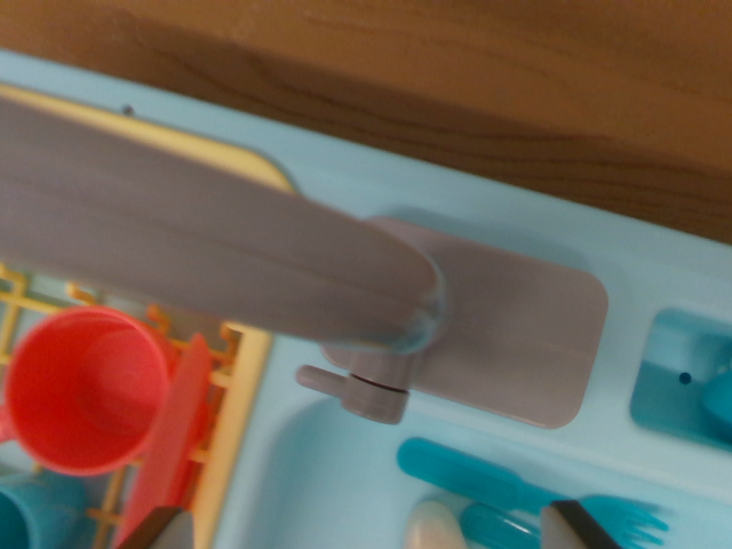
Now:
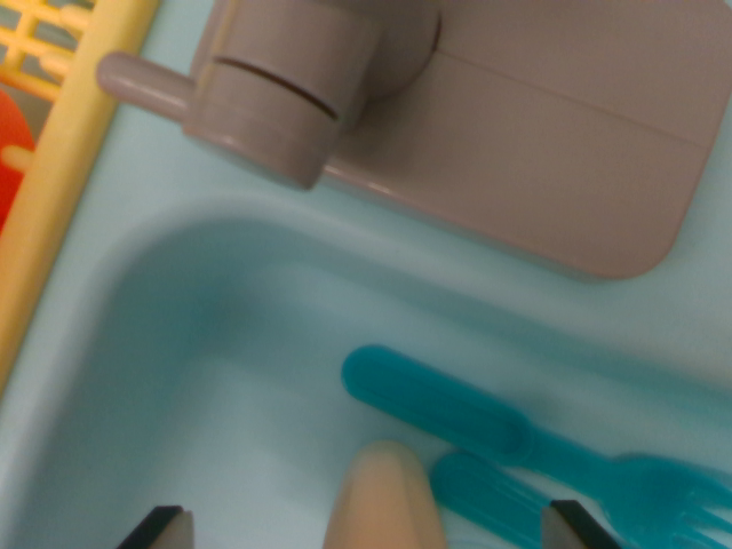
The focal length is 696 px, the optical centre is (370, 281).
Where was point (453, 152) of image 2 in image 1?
[459, 370]
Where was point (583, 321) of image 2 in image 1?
[539, 444]
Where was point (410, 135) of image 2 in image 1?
[436, 363]
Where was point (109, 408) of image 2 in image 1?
[267, 505]
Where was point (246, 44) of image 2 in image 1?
[368, 372]
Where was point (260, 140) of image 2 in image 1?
[377, 412]
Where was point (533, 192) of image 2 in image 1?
[503, 388]
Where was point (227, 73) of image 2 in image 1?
[360, 384]
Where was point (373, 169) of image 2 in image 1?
[418, 382]
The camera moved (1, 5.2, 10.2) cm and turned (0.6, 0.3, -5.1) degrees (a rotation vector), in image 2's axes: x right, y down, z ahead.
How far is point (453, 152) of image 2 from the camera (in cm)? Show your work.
Match in image 1: (459, 370)
Lens distortion: small
With the camera's turn undone = (459, 370) rotated by (-0.6, -0.3, 5.1) degrees = (447, 385)
Disparity in y = 385 − 152 = 233 px
Pixels from centre = 385 − 281 = 104 px
Depth = (focal length × move down − pixels from centre × move ahead) / disparity = (696 × 5.2 − 104 × 10.2) / 233 = (3619.2 − 1060.8) / 233 = 2558.4 / 233 = 11.0 cm
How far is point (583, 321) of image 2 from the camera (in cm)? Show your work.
Match in image 1: (539, 444)
Lens distortion: small
With the camera's turn undone = (539, 444) rotated by (-0.6, -0.3, 5.1) degrees = (520, 466)
Disparity in y = 466 − 321 = 145 px
Pixels from centre = 466 − 281 = 185 px
Depth = (focal length × move down − pixels from centre × move ahead) / disparity = (696 × 5.2 − 185 × 10.2) / 145 = (3619.2 − 1887) / 145 = 1732.2 / 145 = 11.9 cm
